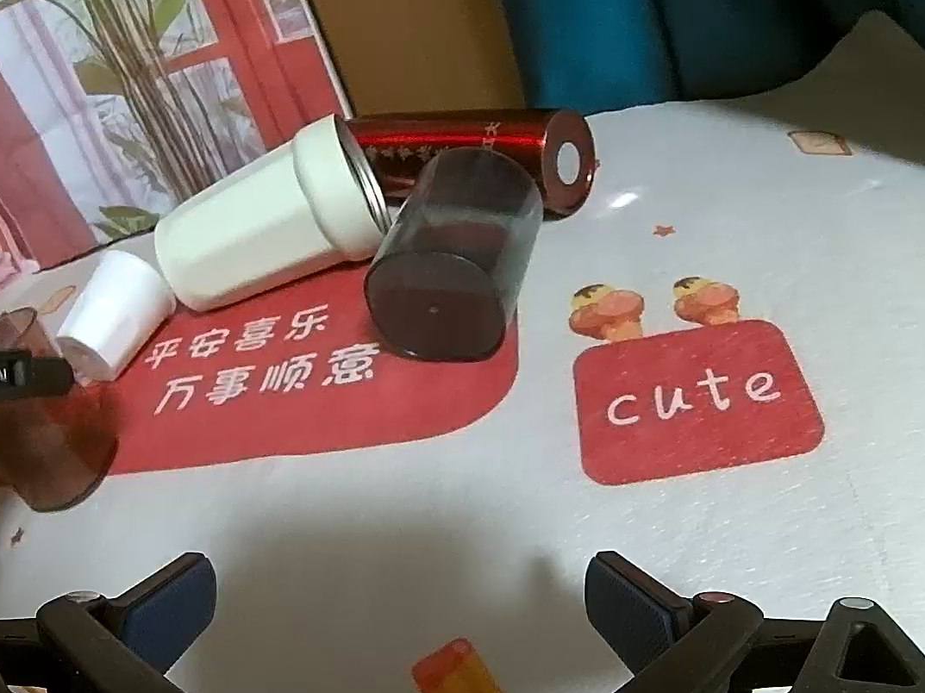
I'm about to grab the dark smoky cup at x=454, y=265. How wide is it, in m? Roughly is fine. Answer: The dark smoky cup at x=454, y=265: about 0.06 m.
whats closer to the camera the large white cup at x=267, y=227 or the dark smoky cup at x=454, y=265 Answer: I'd say the dark smoky cup.
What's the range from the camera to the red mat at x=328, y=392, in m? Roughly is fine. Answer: That's 0.31 m.
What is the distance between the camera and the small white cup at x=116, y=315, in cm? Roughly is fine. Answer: Close to 37 cm.
